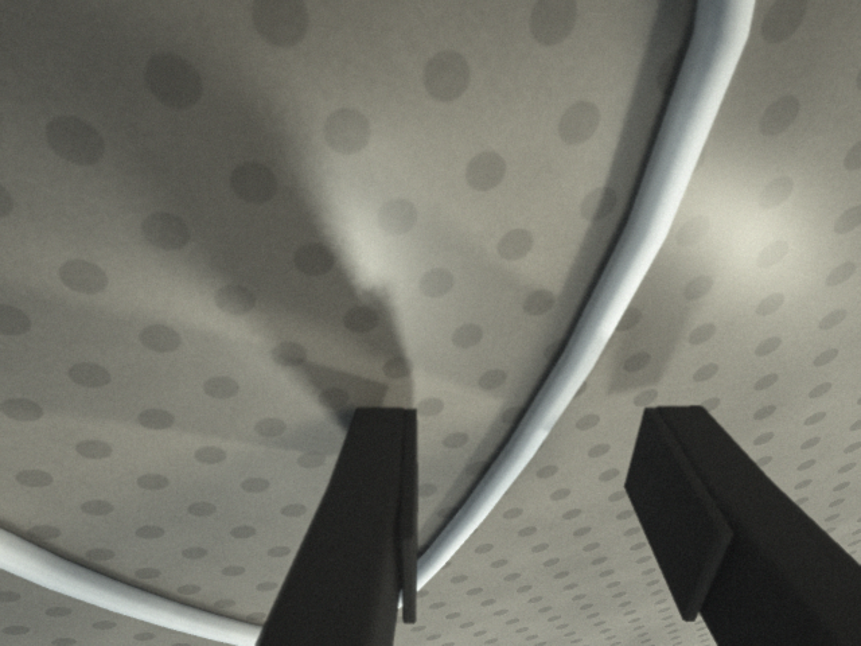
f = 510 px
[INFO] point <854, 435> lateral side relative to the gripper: Right
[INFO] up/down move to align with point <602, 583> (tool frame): 100 mm down
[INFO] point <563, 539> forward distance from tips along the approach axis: 26 mm
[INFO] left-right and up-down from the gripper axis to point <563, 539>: 21 mm right, 60 mm down
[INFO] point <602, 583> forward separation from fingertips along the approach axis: 39 mm
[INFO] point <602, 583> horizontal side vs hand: Right
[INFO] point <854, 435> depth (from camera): 138 mm
